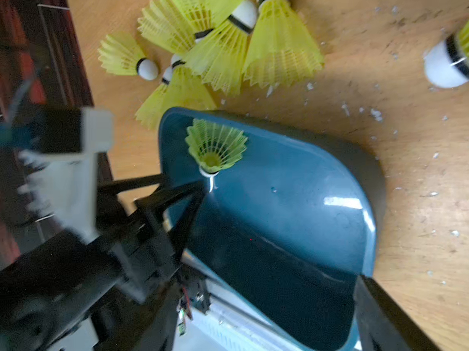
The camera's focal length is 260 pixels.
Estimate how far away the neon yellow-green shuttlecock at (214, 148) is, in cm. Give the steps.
Real size ~ 6.4 cm
Edges: (185, 140), (241, 156)
Apparent size = sqrt((241 - 185)**2 + (156 - 140)**2) = 58 px
Distance = focal length * real size / apparent size = 260 * 6.4 / 58 = 28.7 cm
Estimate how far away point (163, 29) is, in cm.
28.1
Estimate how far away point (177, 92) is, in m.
0.309
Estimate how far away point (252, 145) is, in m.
0.279
